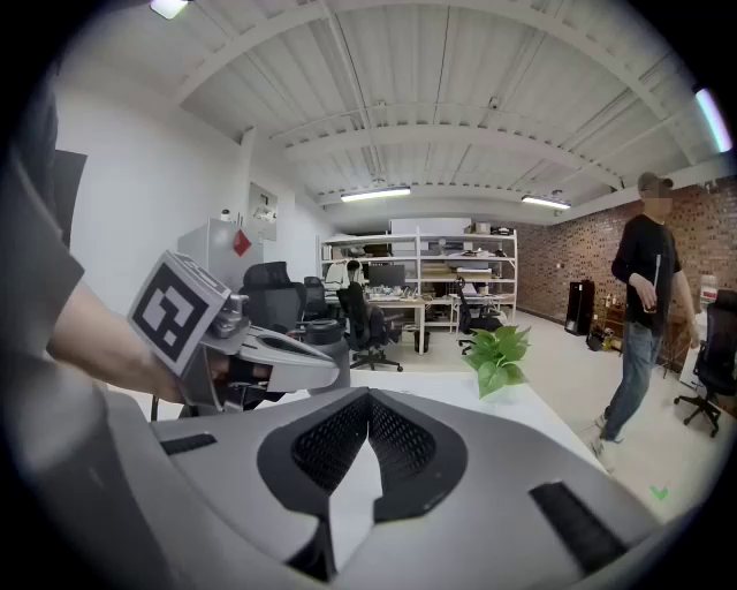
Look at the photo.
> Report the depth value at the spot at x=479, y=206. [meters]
3.15 m
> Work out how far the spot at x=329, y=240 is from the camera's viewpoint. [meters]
3.33 m
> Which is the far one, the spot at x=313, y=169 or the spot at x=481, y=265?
the spot at x=481, y=265
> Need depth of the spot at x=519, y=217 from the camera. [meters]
3.02 m
